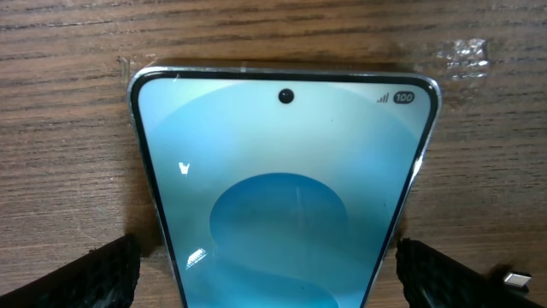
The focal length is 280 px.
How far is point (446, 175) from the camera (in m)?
0.09
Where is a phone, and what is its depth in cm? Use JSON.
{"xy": [284, 148], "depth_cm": 6.9}
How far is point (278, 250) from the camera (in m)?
0.09
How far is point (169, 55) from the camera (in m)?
0.07
